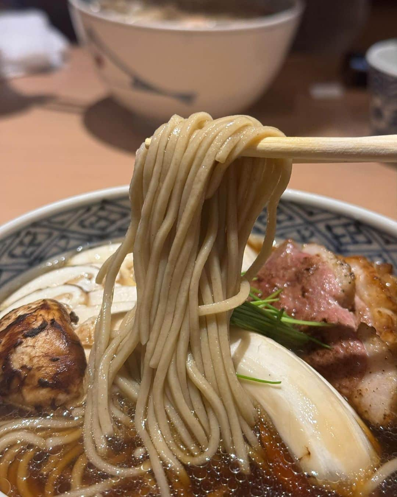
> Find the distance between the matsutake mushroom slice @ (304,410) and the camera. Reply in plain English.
Along the camera's viewing axis, the matsutake mushroom slice @ (304,410) is 23.2 cm out.
